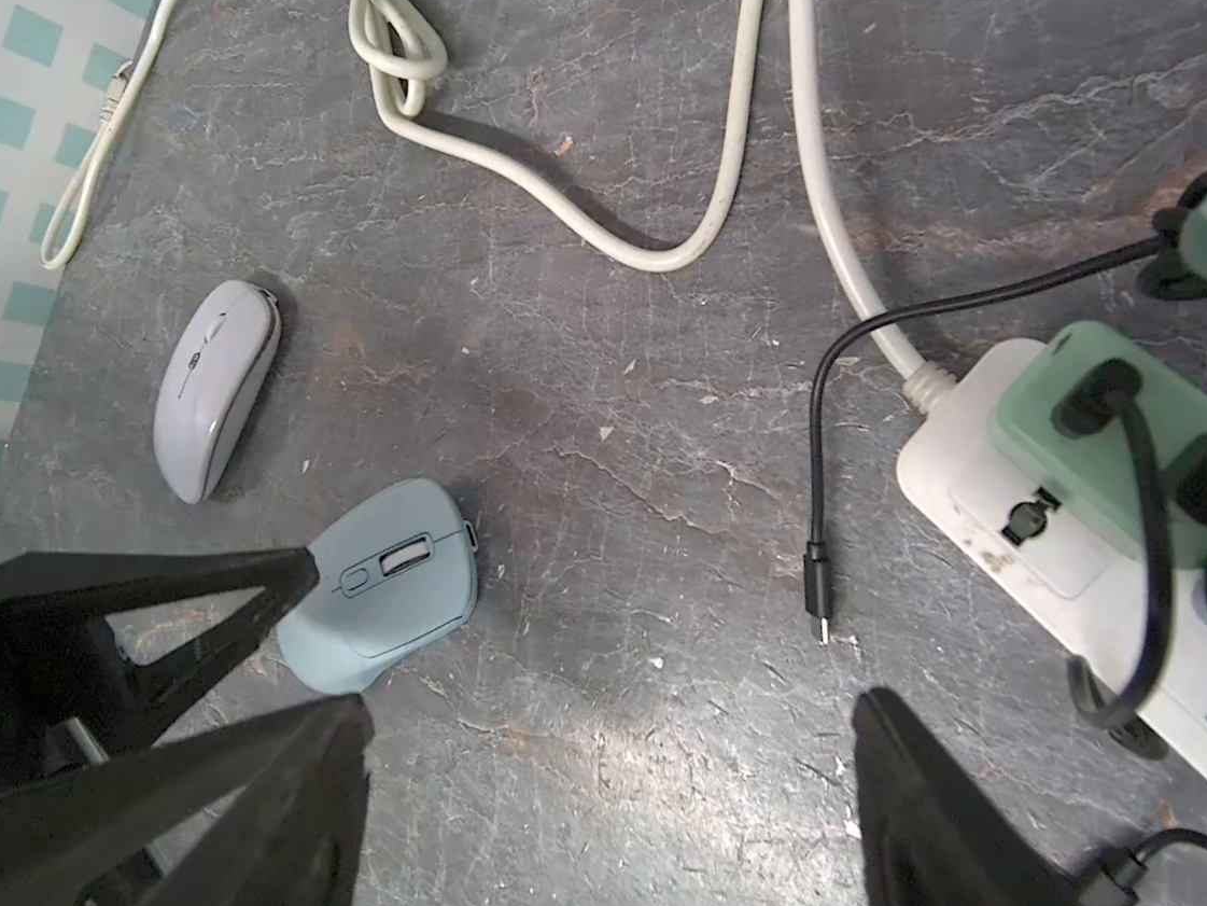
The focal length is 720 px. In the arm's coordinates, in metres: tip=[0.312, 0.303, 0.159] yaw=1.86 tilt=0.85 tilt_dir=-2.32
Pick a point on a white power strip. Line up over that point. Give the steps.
White power strip: at (1064, 574)
Going straight down, the gripper lands at: (843, 643)
Gap right in the picture ~ 0.058 m
Gap up in the picture ~ 0.020 m
Picture right, in the arm's axes = (cos(yaw), sin(yaw)) = (cos(1.86), sin(1.86)) = (-0.285, 0.958)
Picture up, in the arm's axes = (-sin(yaw), cos(yaw)) = (-0.958, -0.285)
Move = gap right * picture right + gap up * picture up = 0.058 * (-0.285, 0.958) + 0.020 * (-0.958, -0.285) = (-0.036, 0.050) m
New position = tip + move = (0.312, 0.303) + (-0.036, 0.050) = (0.276, 0.353) m
Length of the move = sqrt((-0.036)**2 + 0.050**2) = 0.062 m
Lined up before the move (within 0.02 m)? 0.062 >= 0.02, so no
